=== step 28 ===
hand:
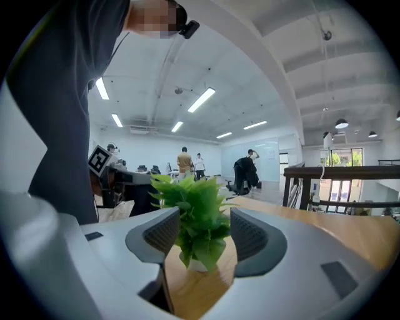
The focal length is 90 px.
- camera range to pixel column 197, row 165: 490 cm
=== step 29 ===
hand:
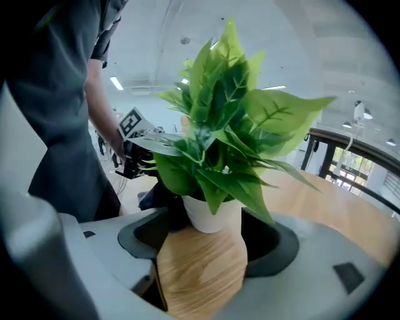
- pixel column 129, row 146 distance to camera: 17 cm
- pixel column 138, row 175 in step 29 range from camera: 20 cm
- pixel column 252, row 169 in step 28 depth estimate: 192 cm
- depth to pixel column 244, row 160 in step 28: 192 cm
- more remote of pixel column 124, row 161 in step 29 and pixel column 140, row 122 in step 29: pixel column 124, row 161 in step 29
